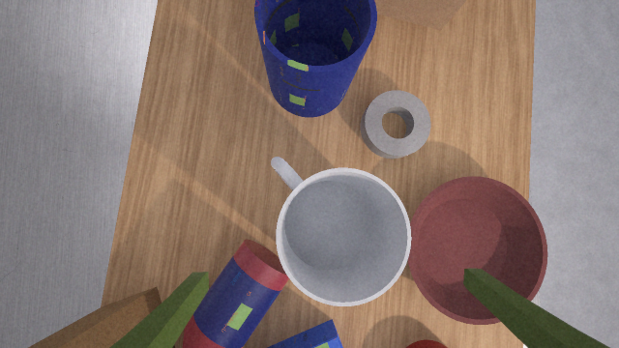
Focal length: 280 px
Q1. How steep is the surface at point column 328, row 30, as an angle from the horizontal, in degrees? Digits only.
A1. 90

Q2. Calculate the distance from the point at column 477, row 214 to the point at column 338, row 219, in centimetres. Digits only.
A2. 14.2

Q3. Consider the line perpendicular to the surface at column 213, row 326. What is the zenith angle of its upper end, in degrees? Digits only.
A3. 12

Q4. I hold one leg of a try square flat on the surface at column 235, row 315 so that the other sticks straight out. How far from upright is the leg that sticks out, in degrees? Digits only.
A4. 10

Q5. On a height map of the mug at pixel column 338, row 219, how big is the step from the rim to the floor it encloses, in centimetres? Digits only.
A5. 8.4

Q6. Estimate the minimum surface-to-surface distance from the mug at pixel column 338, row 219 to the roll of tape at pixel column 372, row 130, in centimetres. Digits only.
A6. 4.1

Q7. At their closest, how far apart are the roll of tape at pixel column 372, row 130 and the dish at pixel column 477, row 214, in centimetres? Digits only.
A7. 3.9

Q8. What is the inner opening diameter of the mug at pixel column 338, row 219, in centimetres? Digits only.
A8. 8.5

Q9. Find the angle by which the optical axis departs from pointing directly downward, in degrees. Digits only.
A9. 6

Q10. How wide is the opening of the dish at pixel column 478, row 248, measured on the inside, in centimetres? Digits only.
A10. 12.4

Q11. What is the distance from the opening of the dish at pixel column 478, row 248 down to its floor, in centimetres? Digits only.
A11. 2.3

